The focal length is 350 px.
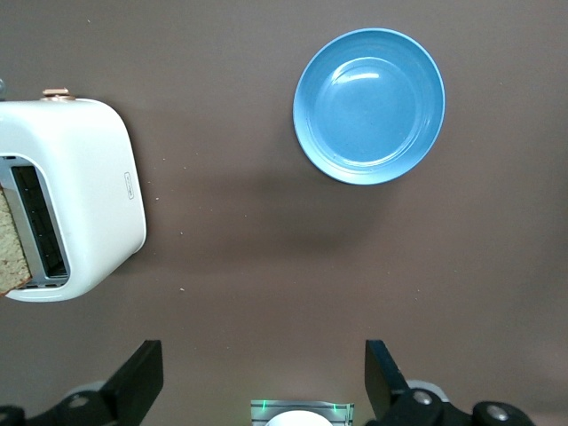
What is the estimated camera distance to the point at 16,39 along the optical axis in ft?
1.498

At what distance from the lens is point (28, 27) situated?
0.452 metres

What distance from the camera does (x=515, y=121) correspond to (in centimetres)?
47.5

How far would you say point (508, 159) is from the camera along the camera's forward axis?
491mm

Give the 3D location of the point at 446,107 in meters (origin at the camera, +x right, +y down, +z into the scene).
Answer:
(0.220, -0.150, 0.471)

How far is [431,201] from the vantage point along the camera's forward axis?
1.688 feet

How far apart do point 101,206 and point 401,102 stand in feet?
1.331

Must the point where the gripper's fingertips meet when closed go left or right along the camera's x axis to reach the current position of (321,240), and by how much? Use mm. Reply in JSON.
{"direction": "right", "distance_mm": 65}

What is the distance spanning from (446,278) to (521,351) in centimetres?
20.6

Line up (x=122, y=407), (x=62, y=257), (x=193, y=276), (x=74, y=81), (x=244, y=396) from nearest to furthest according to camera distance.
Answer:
(x=122, y=407) < (x=62, y=257) < (x=74, y=81) < (x=193, y=276) < (x=244, y=396)

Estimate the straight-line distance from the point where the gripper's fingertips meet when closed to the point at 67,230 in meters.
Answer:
0.307

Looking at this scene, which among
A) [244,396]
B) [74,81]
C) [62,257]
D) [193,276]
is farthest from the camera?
[244,396]

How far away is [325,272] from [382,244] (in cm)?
10.0

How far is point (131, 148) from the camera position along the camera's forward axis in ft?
1.634

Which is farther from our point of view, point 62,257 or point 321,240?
point 321,240

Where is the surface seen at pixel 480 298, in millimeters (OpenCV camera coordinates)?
(321, 136, 566)

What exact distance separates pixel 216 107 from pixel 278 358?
1.430 feet

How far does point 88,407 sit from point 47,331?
647 millimetres

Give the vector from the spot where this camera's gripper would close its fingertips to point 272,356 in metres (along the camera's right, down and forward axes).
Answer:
(-0.015, 0.188, 0.450)

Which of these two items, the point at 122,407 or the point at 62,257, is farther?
the point at 62,257

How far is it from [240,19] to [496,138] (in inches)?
15.21

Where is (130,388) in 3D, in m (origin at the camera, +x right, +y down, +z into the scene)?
(-0.055, 0.060, 0.120)

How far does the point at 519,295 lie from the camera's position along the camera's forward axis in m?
0.562

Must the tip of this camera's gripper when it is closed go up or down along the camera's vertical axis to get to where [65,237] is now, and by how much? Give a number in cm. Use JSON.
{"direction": "up", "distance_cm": 4.0}

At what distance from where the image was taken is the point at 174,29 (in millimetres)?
449

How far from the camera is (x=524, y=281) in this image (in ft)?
1.816

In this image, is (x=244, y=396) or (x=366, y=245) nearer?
(x=366, y=245)
